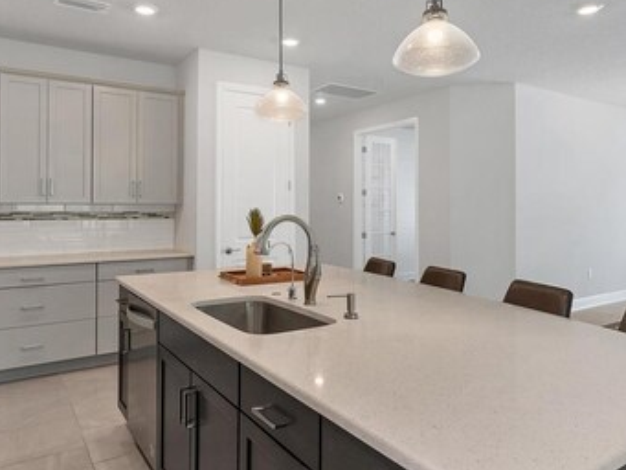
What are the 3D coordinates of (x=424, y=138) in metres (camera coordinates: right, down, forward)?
(1.32, -1.14, 5.74)

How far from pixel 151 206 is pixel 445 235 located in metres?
3.07

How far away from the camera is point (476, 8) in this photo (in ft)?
10.7

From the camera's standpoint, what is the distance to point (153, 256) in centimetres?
414

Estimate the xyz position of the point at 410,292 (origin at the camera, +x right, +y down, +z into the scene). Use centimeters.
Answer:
(48, 28, 244)

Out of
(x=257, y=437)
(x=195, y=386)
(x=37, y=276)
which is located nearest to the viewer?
(x=257, y=437)

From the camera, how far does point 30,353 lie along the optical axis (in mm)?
3763

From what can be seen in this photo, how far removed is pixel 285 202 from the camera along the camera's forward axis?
4563 millimetres

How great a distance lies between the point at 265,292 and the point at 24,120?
2757mm

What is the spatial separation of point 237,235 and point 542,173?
357 cm

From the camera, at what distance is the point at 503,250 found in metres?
5.41

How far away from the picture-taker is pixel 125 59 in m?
4.45

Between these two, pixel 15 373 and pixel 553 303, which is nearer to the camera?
pixel 553 303

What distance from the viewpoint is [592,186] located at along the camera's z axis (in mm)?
6183

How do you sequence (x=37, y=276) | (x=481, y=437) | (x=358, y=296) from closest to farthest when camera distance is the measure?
1. (x=481, y=437)
2. (x=358, y=296)
3. (x=37, y=276)

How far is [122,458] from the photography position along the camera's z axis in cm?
270

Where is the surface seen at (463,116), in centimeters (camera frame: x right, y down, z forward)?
(167, -131, 536)

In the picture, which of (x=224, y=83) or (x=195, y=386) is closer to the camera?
(x=195, y=386)

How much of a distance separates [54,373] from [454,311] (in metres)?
3.29

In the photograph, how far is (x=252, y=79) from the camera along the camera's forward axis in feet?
14.6

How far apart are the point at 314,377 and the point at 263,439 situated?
0.30 metres

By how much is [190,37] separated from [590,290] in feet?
18.1

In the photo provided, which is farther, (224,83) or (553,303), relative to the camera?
(224,83)
